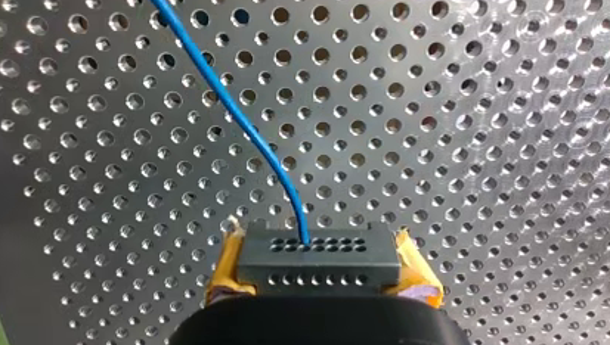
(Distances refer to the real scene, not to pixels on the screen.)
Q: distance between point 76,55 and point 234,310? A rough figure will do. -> It comes to 20 cm.
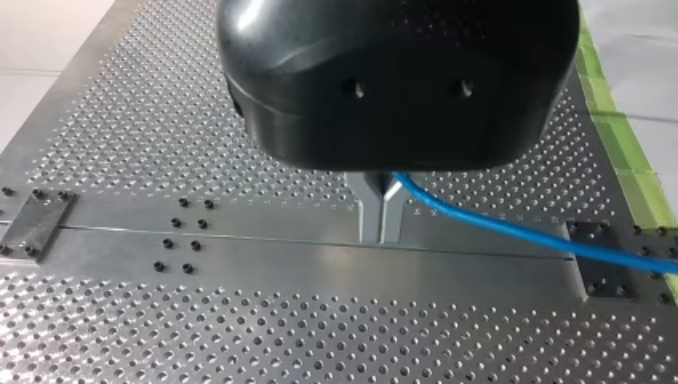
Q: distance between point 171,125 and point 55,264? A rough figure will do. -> It comes to 24 cm.
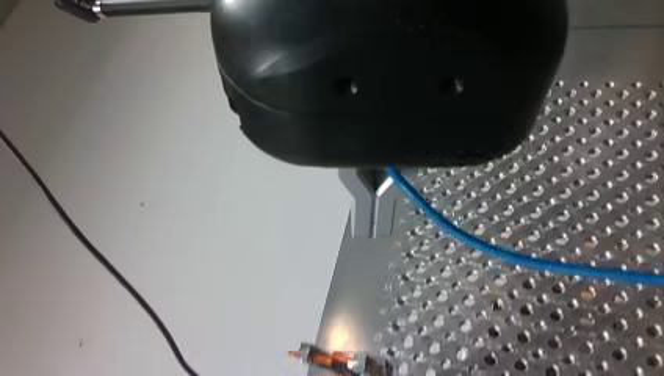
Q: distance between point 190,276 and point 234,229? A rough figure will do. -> It comes to 15 cm.
